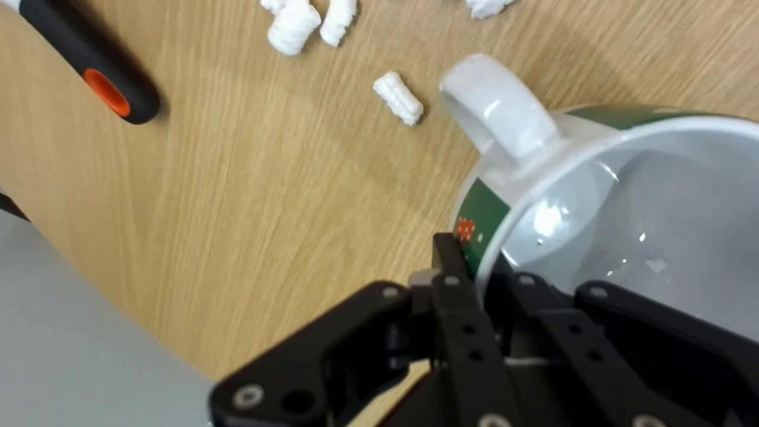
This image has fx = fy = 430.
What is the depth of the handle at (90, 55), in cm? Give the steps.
True size ≈ 3.0 cm
Edge pixels: (76, 70), (107, 39)
Size in the image = √((107 − 76)² + (70 − 39)²) = 44 px
Distance from the camera = focal length × true size / size in the image = 430 × 3.0 / 44 = 29.3 cm
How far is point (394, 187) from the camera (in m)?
0.274
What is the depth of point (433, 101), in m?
0.236
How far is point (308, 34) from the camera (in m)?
0.242
